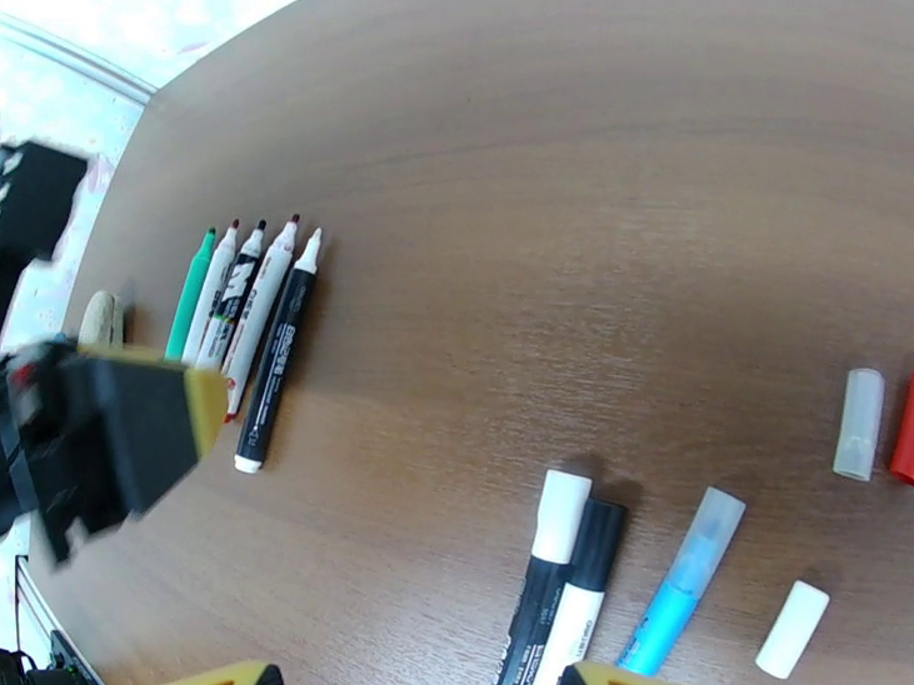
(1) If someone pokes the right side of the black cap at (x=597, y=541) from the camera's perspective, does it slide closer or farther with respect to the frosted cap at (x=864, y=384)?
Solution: farther
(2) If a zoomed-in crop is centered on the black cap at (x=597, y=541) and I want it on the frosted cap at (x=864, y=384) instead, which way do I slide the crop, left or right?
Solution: right
